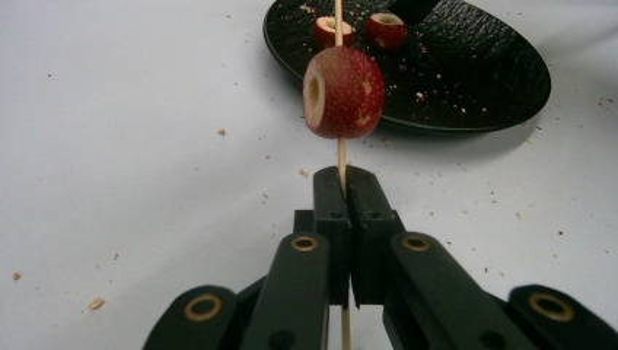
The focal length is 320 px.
What is the distance between the red cored fruit at (343, 92) and the spot at (506, 201), measured point to point, in m?

0.140

Can you tell me whether the red cored fruit at (343, 92) or the spot at (506, 201) is closer to the camera?

red cored fruit at (343, 92)

need distance the spot at (118, 280) to the spot at (500, 269)
[m]

0.166

quick check: the spot at (502, 188) or the spot at (2, 193) closer to cam?

spot at (2, 193)

Out of the spot at (449, 18) and the spot at (500, 269), which is closer in?

spot at (500, 269)

Estimate how far from the lens the spot at (118, 280) is. [m]

0.126

What's the depth to the spot at (76, 271), in m?

0.126

